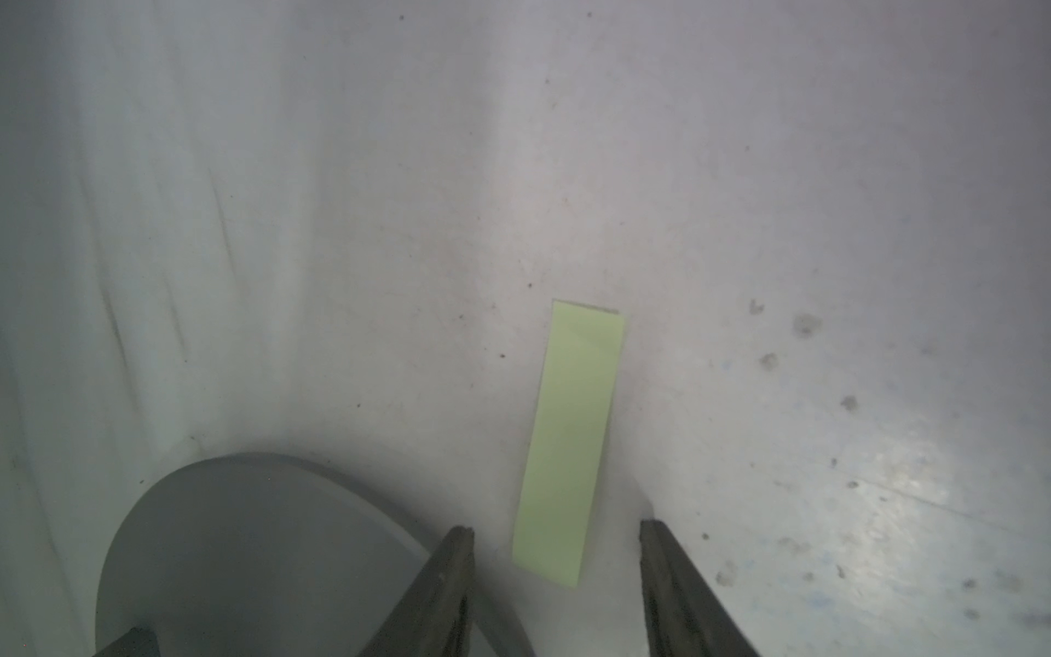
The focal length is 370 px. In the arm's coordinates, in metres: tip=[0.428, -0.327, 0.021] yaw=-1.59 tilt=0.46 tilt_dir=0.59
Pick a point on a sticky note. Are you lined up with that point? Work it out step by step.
Sticky note: pixel (585, 338)
Where the gripper would land: (543, 517)
Gap right in the picture ~ 0.011 m
Gap up in the picture ~ 0.047 m
Picture right, in the arm's axes = (cos(yaw), sin(yaw)) = (cos(-1.59), sin(-1.59)) = (-0.019, -1.000)
Picture up, in the arm's axes = (-sin(yaw), cos(yaw)) = (1.000, -0.019)
Move = gap right * picture right + gap up * picture up = 0.011 * (-0.019, -1.000) + 0.047 * (1.000, -0.019) = (0.047, -0.012) m
Goal = tip + move = (0.428, -0.327) + (0.047, -0.012) = (0.475, -0.339) m
Distance to move = sqrt(0.047**2 + (-0.012)**2) = 0.049 m
Lined up (within 0.02 m)? 0.049 >= 0.02, so no
